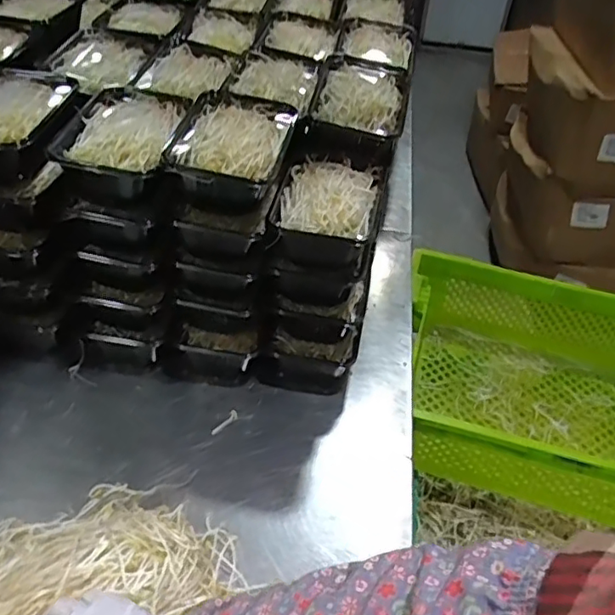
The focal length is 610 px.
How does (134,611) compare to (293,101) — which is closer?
(134,611)

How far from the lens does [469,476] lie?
3.289ft

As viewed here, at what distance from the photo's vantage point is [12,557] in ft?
1.979

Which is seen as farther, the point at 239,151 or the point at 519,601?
the point at 239,151

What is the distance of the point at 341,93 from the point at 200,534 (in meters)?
0.559

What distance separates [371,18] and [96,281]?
0.614 meters

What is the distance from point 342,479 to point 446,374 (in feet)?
1.679

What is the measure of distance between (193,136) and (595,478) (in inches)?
29.33

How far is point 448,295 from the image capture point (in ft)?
4.036

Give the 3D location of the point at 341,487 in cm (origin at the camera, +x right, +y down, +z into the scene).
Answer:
(4.1, 21.6, 73.0)

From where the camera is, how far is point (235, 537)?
26.29 inches

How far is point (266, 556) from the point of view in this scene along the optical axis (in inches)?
25.80

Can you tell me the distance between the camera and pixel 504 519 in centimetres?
103.6

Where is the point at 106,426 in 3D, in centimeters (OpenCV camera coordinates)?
(-25.7, 15.2, 77.5)

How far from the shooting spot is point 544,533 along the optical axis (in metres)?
1.032

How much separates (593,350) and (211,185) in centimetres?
90.4

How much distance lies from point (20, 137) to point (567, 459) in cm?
82.9

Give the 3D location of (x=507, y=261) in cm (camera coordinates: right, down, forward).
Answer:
(72.5, -16.8, 220.0)

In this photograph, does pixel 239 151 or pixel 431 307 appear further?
pixel 431 307

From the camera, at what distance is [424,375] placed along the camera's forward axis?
1.181 metres

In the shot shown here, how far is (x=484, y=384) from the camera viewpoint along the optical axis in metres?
1.167

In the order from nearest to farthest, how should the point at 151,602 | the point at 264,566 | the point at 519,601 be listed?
the point at 519,601 → the point at 151,602 → the point at 264,566

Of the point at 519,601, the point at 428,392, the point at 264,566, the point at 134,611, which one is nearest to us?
the point at 519,601
